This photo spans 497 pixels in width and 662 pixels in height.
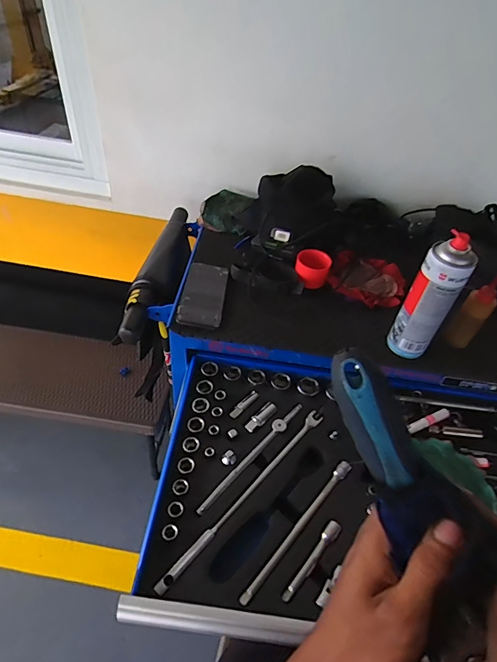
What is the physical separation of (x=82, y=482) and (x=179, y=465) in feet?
3.94

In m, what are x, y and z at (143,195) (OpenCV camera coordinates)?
(-0.293, -0.379, 1.147)

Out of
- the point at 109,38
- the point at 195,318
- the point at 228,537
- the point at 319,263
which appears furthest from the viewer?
the point at 109,38

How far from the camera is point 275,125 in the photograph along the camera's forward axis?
39.23 inches

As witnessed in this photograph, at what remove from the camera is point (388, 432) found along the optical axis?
0.25 metres

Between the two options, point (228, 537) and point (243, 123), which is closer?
point (228, 537)

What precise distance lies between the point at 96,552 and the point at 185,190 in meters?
1.15

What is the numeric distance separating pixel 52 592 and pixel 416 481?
1.39m

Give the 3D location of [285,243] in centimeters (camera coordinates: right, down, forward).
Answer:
(7.3, -17.5, 82.4)

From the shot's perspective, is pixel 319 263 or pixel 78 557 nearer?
pixel 319 263

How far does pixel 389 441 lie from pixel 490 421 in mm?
604

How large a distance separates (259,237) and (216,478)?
0.48 metres

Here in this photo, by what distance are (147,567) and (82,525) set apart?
49.21 inches

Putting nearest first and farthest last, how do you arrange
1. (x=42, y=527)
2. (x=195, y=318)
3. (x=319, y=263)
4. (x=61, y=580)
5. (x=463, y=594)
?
(x=463, y=594)
(x=195, y=318)
(x=319, y=263)
(x=61, y=580)
(x=42, y=527)

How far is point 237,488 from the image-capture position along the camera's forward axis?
1.998 ft

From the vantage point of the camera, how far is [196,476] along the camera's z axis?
1.990ft

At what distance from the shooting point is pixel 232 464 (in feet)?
2.06

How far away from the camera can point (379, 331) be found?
80.5 cm

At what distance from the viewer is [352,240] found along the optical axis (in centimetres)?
89.1

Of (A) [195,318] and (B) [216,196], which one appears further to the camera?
(B) [216,196]

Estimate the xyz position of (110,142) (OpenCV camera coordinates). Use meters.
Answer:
(-0.351, -0.480, 1.042)

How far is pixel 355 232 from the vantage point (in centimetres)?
90.1

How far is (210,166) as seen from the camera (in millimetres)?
1115
